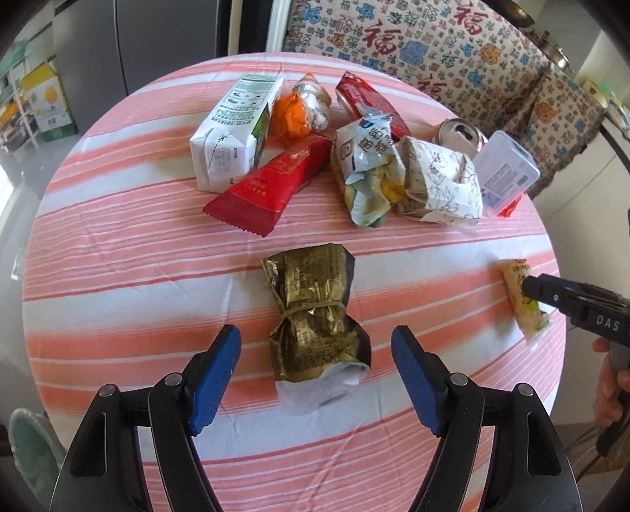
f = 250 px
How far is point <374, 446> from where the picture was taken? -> I'd estimate 4.4 inches.
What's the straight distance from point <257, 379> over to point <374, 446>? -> Just about 3.1 inches.
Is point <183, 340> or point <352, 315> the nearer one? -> Should be point <183, 340>.
